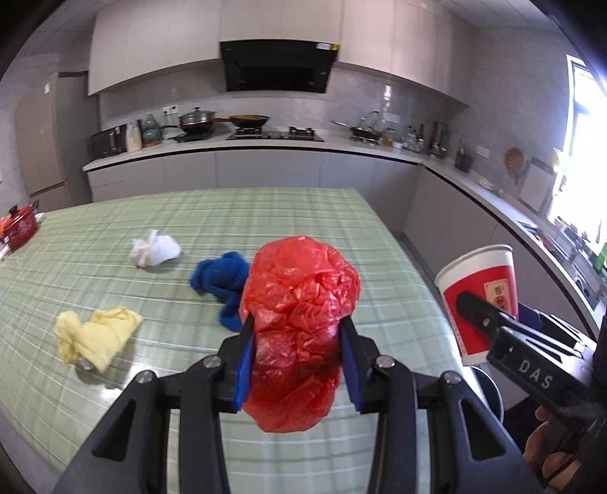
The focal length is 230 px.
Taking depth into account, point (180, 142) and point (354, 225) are 1.700 m apart.
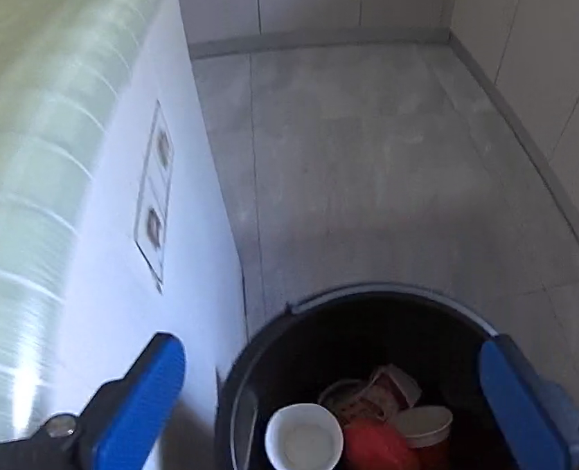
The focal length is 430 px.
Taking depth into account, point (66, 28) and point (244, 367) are 0.280 m apart.
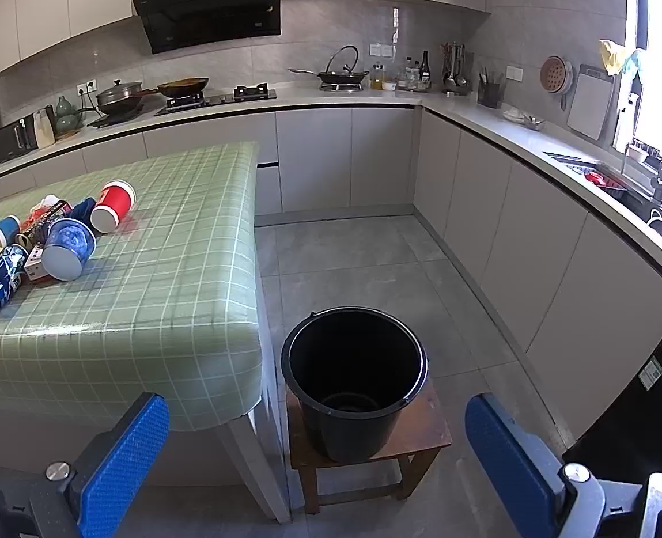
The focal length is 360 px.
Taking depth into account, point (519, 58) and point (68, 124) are 2.921 m apart.
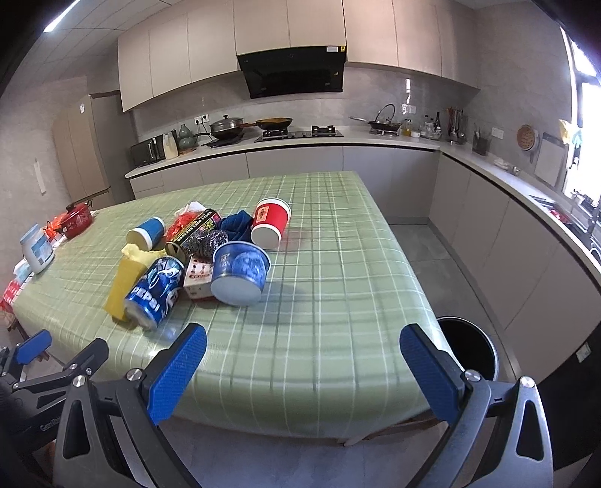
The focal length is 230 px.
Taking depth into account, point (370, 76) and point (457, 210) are 1.471 m apart.
